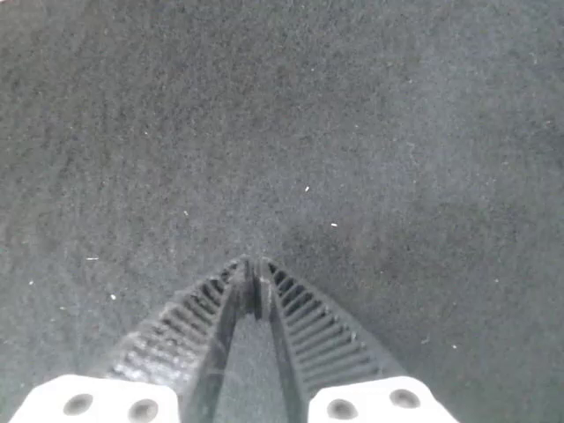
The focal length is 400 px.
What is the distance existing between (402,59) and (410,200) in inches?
2.16

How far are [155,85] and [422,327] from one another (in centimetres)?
13.7

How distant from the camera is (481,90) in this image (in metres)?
0.15

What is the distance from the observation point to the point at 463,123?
0.506ft

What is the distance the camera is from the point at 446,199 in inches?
5.99

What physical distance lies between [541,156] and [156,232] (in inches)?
5.85

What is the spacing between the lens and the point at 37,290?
0.15 metres

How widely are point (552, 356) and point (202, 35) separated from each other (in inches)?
7.04

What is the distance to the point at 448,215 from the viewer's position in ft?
0.50

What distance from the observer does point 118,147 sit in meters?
0.15

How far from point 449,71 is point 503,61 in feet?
0.07

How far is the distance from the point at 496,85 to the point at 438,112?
0.97 inches

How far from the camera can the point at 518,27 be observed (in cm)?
15.6

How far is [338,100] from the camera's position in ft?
0.51

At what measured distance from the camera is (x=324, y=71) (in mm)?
156

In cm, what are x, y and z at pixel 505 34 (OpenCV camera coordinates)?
(8.9, -6.6, 15.6)

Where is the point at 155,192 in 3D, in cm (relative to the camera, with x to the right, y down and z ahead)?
(-4.6, -0.5, 15.2)

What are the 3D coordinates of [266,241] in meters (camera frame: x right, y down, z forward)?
(-0.004, 0.014, 0.150)
